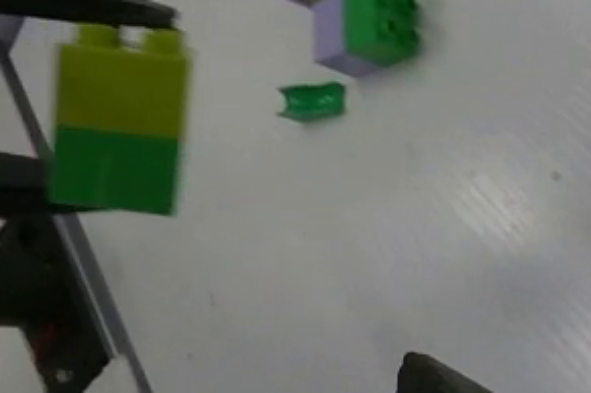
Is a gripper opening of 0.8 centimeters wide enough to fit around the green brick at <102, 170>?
No
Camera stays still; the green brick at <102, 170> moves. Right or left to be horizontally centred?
Right
